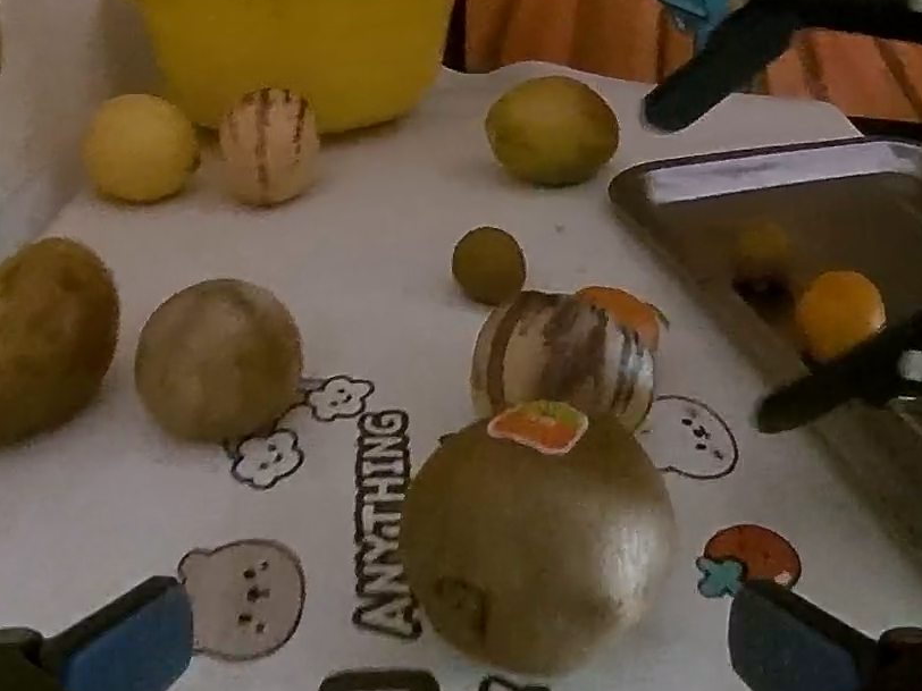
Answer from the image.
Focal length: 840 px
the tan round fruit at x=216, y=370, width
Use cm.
4.9 centimeters.
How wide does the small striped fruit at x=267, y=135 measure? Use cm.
4.6 centimeters.
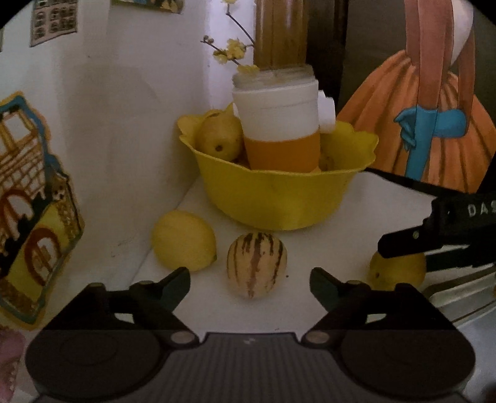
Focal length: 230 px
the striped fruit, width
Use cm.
4.6 centimeters.
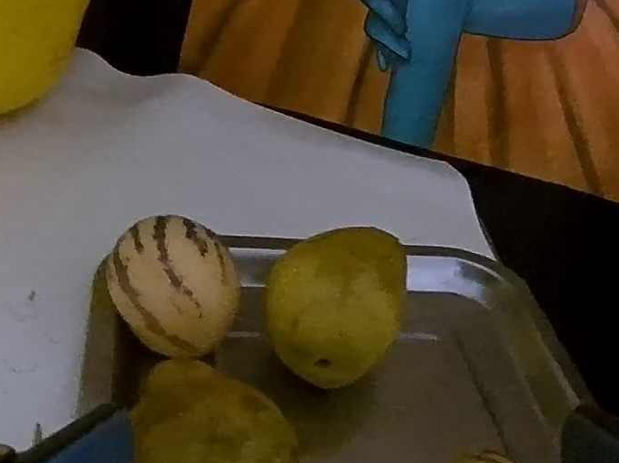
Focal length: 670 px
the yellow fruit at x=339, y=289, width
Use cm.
5.3 centimeters.
